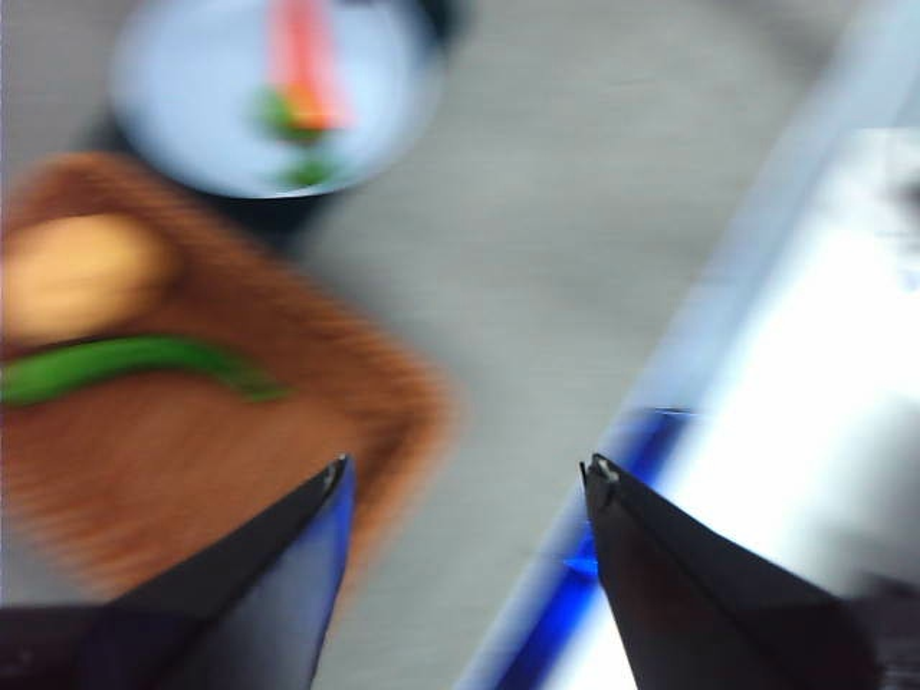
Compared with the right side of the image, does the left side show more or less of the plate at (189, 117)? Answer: more
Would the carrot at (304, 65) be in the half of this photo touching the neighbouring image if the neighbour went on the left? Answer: yes
